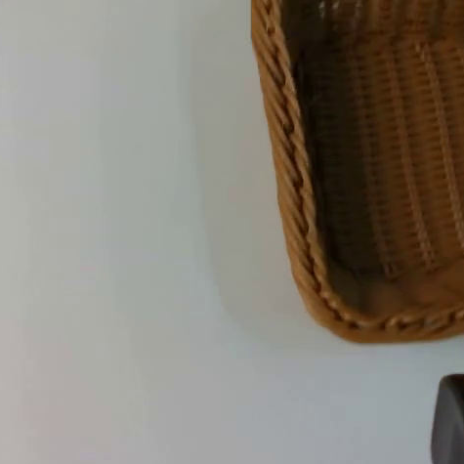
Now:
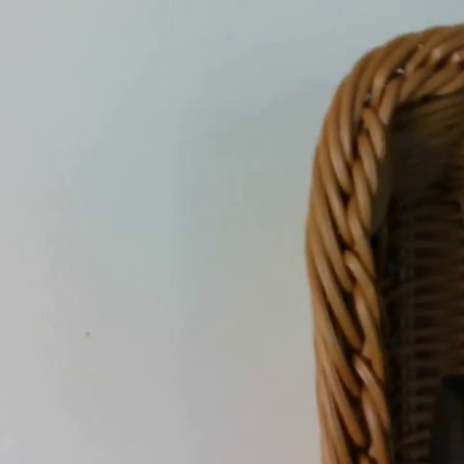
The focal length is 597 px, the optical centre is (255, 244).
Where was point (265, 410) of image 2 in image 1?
[248, 198]
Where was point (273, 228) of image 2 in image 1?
[238, 95]
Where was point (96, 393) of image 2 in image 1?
[147, 194]
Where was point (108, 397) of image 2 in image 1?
[155, 196]
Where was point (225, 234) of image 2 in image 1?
[210, 101]
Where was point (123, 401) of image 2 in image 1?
[164, 198]
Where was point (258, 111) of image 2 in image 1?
[220, 31]
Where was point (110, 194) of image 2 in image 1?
[141, 83]
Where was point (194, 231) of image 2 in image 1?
[192, 100]
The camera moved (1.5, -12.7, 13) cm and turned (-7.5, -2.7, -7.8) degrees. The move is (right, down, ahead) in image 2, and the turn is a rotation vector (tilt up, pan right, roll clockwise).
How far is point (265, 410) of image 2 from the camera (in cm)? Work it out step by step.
Same point in image 1: (248, 198)
Lens distortion: small
Without the rotation = (248, 198) rotated by (7.5, 2.7, 7.8) degrees = (288, 120)
Shift in y = 120 - 410 = -290 px
Pixels from centre = 120 - 244 = -124 px
Depth = (focal length * move down - pixels from centre * move ahead) / shift = (597 * (-12.7) - (-124) * 13) / (-290) = (-7581.9 - (-1612)) / (-290) = -5969.9 / (-290) = 20.6 cm
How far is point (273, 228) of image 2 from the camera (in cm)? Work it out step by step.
Same point in image 1: (238, 95)
Lens distortion: small
Without the rotation = (238, 95) rotated by (7.5, 2.7, 7.8) degrees = (293, 10)
Shift in y = 10 - 228 = -218 px
Pixels from centre = 10 - 244 = -234 px
Depth = (focal length * move down - pixels from centre * move ahead) / shift = (597 * (-12.7) - (-234) * 13) / (-218) = (-7581.9 - (-3042)) / (-218) = -4539.9 / (-218) = 20.8 cm
